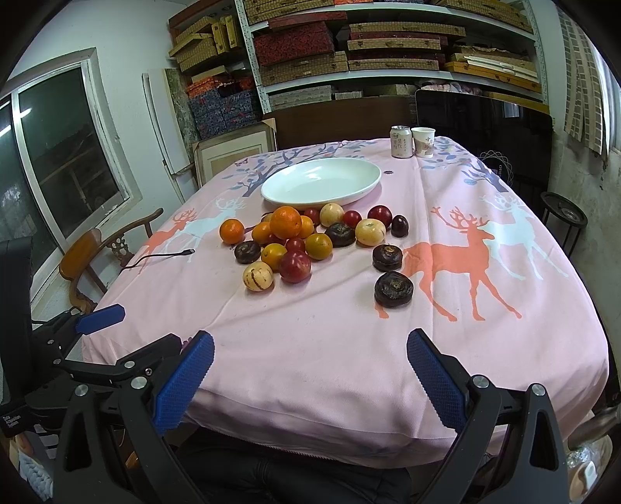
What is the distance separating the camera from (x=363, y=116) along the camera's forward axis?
1174 millimetres

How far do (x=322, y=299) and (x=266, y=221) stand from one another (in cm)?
18.2

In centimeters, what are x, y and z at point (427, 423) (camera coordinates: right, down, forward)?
(9.3, 12.8, 14.4)

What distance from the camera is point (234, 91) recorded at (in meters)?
1.364

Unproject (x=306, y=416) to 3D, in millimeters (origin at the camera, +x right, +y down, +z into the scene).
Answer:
(-5, 129, 173)

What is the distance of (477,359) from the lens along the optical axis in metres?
0.172

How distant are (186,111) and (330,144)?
1354 mm

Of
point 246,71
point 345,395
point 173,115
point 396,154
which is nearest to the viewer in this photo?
point 345,395

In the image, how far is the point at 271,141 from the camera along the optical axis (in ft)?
4.368

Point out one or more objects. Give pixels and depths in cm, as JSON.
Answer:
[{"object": "empty white plate", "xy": [321, 182], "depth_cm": 52.8}, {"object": "striped pale fruit", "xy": [257, 275], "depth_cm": 28.7}]

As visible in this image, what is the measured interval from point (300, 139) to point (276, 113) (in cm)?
23.7

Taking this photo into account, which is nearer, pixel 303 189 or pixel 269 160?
pixel 303 189

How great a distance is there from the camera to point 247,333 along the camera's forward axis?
251 mm

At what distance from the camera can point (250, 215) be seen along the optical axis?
484mm

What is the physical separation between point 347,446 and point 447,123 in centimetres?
143.1

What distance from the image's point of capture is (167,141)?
1.262 meters

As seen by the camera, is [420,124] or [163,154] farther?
[163,154]

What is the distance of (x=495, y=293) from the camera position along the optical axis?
0.221 metres
